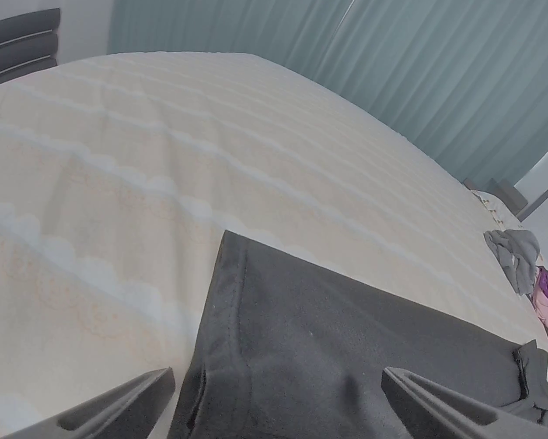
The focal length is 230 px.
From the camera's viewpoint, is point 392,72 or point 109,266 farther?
point 392,72

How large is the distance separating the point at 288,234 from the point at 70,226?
146mm

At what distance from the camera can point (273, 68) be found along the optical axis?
88.6cm

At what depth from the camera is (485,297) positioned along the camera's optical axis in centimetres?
26.0

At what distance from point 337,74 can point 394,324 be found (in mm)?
1530

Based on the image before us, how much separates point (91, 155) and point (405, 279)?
296mm

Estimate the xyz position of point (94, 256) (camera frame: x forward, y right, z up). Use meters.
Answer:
(0.101, -0.096, -0.016)

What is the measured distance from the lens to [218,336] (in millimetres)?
96

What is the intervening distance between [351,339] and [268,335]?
53mm

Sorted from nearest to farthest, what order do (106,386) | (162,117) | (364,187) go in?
(106,386) < (162,117) < (364,187)

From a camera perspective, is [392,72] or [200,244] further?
[392,72]

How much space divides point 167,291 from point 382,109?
1614 mm

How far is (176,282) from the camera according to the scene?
0.363ft

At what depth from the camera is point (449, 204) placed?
1.735ft

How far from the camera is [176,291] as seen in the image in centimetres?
10.7

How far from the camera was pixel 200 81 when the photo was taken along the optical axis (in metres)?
0.374

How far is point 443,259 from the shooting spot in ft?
0.875

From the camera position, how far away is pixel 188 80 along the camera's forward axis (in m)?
0.363

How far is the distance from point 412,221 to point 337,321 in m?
0.249

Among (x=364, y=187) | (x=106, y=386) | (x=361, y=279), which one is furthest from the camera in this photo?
(x=364, y=187)

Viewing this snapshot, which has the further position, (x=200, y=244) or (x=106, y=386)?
(x=200, y=244)

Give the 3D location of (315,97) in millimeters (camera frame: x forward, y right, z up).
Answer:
(683, 125, 385)

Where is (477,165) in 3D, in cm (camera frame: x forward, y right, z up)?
(131.4, 146.8, 46.2)
